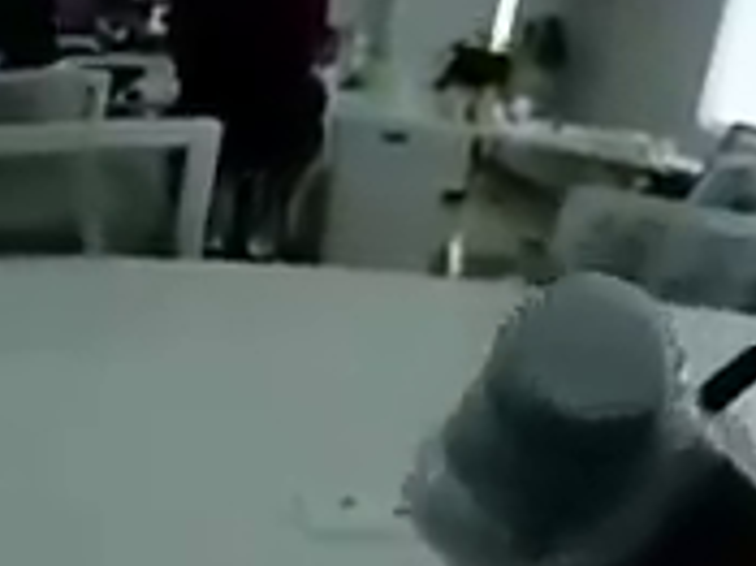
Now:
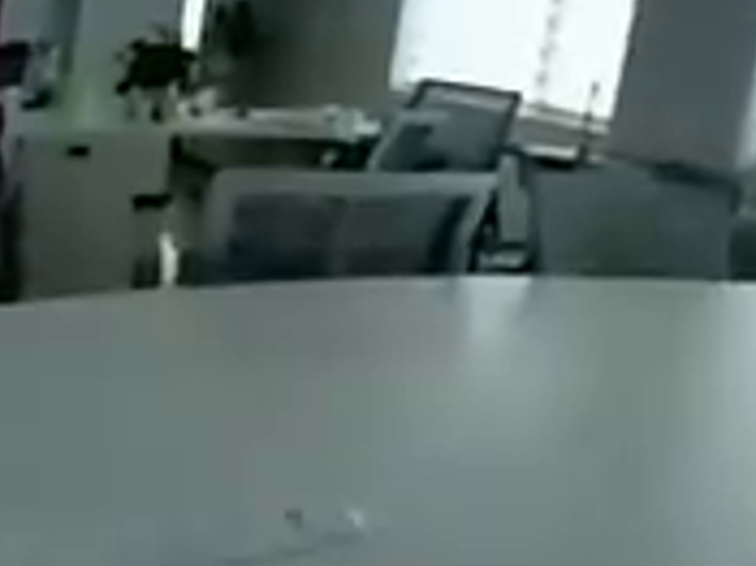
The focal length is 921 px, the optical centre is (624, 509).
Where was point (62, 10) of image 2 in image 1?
[373, 0]
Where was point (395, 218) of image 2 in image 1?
[731, 255]
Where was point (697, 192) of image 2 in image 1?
out of view
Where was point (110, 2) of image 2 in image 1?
out of view
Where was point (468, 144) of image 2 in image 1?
out of view
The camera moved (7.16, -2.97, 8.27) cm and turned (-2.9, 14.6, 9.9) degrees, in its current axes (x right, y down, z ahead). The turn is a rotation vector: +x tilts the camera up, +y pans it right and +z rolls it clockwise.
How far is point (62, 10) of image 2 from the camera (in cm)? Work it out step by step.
Same point in image 1: (373, 0)
Lens distortion: too large to triangulate
Depth by eye ≈ 408.6 cm
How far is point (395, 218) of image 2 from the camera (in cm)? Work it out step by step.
Same point in image 1: (731, 255)
Lens distortion: too large to triangulate
Depth by eye ≈ 120.8 cm
